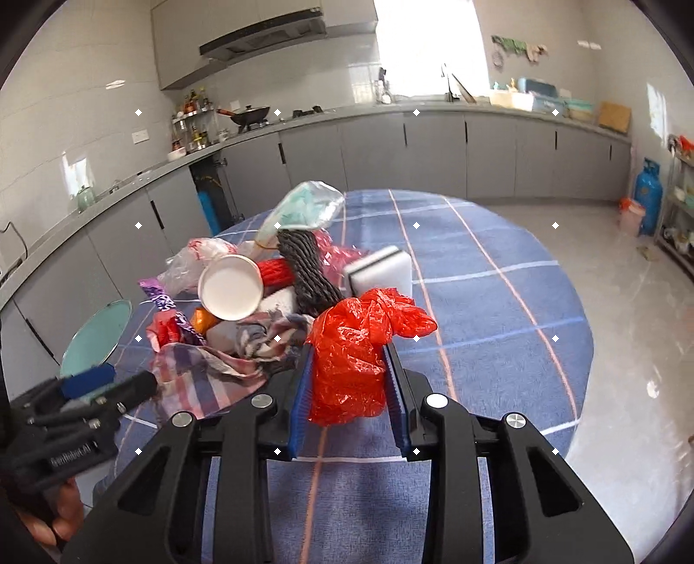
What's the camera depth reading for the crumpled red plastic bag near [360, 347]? That's 11.5 cm.
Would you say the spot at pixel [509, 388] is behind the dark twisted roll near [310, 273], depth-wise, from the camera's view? No
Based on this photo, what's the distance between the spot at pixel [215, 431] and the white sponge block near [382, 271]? I get 17.8 cm.
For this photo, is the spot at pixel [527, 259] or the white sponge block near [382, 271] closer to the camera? I'd say the white sponge block near [382, 271].
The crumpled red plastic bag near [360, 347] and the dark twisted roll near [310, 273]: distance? It comes to 13.9 cm.
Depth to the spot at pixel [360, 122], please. Close to 146.6 cm.
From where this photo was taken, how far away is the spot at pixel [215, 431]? Around 6.6 cm.
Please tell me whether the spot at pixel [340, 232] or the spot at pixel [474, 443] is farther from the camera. Looks like the spot at pixel [340, 232].
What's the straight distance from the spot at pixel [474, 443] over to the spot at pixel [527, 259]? Best guess: 28.1 cm.
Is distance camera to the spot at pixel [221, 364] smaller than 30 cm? Yes
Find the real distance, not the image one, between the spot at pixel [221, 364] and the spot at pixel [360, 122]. They're about 169.0 cm apart.
